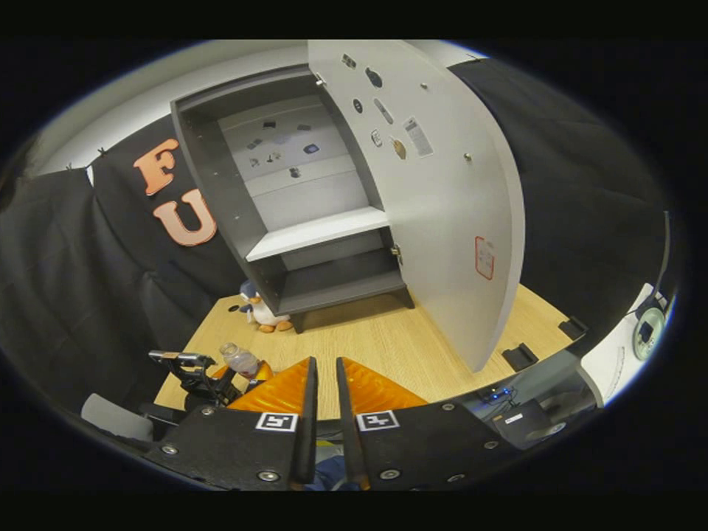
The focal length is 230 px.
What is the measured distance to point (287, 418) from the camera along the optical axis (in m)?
0.062

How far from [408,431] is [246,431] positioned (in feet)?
0.194

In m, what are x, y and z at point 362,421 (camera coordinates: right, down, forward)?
(0.006, 0.066, 0.064)

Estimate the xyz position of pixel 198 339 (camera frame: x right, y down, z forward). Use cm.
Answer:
(-66.4, 35.7, 73.8)

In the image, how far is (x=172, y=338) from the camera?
0.871 metres

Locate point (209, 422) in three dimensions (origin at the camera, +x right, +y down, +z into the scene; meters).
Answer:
(-0.052, 0.067, 0.048)

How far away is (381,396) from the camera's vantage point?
0.299 feet

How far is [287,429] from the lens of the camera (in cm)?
5.5

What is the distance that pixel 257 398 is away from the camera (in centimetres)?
8.1

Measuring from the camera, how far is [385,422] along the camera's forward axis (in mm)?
62

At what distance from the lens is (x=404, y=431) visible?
5.5 centimetres

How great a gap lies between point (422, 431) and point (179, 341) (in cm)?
139.1

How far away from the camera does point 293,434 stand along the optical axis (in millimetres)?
53

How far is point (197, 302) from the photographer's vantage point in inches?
37.26
